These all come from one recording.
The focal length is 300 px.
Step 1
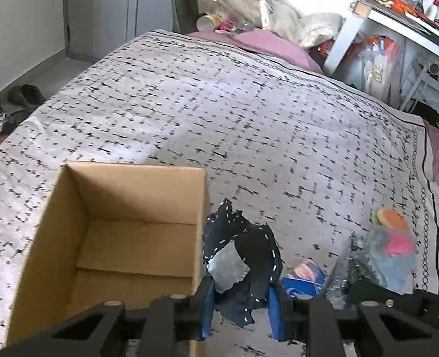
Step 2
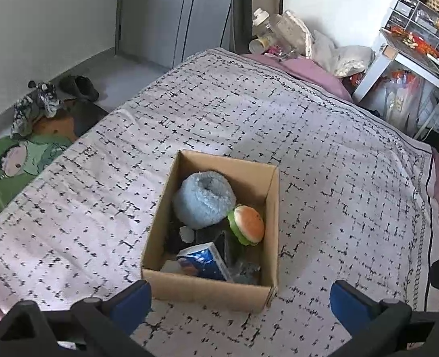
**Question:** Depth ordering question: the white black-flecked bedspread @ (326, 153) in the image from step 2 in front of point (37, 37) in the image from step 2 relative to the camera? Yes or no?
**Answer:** Yes.

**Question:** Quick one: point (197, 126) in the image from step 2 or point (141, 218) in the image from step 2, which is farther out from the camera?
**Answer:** Point (197, 126) in the image from step 2.

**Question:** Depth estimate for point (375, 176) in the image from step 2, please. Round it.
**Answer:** Roughly 0.61 m.

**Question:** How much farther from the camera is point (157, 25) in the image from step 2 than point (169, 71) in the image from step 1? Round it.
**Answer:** 0.92 m.

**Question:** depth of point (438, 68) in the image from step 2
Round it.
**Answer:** Roughly 0.74 m.

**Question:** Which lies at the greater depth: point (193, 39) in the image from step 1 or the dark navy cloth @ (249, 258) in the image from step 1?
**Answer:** Point (193, 39) in the image from step 1.

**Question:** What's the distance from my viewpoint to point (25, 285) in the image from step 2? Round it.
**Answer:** Roughly 0.34 m.

